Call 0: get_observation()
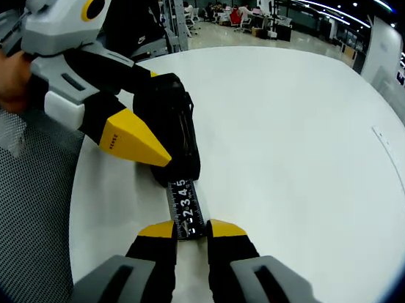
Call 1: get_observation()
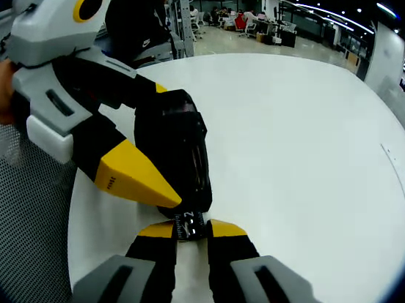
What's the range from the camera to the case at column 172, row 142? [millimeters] About 89 mm.
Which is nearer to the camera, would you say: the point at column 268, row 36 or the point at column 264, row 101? The point at column 264, row 101.
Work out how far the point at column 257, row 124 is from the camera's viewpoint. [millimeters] About 200 mm.
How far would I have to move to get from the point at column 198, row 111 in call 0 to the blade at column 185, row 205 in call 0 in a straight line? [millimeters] About 138 mm.
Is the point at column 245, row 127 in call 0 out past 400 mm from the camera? No.
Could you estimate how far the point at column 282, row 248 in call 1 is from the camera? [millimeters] About 105 mm.
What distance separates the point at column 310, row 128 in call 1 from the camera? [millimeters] About 194 mm.
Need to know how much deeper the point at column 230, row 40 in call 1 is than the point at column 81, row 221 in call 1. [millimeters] About 3030 mm.
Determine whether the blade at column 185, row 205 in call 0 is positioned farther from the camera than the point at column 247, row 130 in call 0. No.
